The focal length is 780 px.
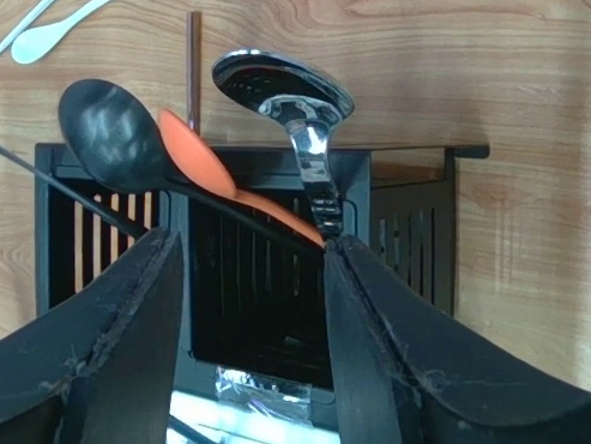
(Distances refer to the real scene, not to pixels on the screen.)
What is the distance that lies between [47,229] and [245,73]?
0.197 m

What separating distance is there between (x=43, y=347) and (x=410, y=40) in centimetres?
35.1

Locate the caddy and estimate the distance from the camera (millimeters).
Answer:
[412,231], 345 millimeters

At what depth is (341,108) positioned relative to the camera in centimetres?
24.5

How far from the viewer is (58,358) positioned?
0.086 meters

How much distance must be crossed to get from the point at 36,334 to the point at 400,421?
0.153ft

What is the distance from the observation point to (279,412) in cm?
31.3

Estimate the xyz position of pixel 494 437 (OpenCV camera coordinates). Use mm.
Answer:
(11, 12, 47)

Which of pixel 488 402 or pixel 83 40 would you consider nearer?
pixel 488 402

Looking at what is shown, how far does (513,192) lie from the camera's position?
38.9 cm

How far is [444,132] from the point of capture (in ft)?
1.327

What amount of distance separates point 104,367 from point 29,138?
540 millimetres

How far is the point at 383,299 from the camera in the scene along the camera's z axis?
4.21 inches

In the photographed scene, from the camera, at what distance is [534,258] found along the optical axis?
38.6cm

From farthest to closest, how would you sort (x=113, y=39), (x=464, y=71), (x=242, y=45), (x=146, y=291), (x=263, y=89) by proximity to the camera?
(x=113, y=39) → (x=242, y=45) → (x=464, y=71) → (x=263, y=89) → (x=146, y=291)

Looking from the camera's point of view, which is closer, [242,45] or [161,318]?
[161,318]

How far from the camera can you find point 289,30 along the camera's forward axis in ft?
1.472

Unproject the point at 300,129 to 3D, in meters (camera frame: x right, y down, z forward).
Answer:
(0.001, -0.032, 0.260)
